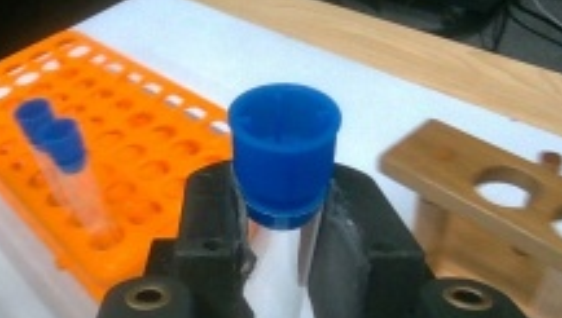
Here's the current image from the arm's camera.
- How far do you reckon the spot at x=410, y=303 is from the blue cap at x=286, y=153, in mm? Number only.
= 28
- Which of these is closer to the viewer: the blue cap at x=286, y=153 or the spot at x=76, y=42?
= blue cap at x=286, y=153
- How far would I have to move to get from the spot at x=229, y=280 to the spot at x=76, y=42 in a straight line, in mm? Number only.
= 391
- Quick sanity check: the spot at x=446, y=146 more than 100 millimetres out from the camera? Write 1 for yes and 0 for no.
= 1
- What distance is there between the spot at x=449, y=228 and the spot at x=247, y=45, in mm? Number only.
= 262
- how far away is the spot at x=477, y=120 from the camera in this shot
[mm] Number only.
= 383
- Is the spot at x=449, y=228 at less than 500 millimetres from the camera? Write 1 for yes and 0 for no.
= 1
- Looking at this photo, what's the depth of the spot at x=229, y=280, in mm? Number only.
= 75
